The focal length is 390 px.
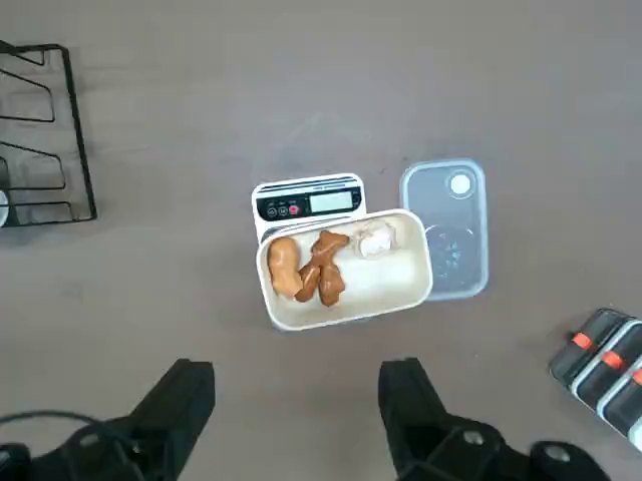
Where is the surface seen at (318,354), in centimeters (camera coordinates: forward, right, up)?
(56.7, -0.8, -16.0)

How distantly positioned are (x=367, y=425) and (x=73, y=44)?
0.67m

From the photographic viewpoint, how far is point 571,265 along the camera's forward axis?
0.55 metres

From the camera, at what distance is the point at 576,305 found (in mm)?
554

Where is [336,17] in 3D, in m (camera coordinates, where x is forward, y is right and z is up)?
(0.497, 0.016, 0.294)

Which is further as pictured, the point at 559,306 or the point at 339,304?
the point at 559,306

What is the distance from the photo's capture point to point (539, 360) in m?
0.57

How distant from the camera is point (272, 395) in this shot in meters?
0.58

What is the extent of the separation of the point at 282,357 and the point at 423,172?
331 mm

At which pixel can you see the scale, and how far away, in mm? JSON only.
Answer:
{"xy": [308, 199], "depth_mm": 515}

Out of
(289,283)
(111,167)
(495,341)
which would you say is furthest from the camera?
(495,341)

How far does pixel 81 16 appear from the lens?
0.50 meters

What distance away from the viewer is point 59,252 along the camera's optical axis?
1.789ft

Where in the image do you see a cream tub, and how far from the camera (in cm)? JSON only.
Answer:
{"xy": [401, 285], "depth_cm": 50.0}

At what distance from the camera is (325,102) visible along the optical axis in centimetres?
51.3

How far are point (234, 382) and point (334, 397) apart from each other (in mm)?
151

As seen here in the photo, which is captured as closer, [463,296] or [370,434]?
[463,296]

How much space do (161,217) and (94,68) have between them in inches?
8.35

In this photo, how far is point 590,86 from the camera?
0.51 m
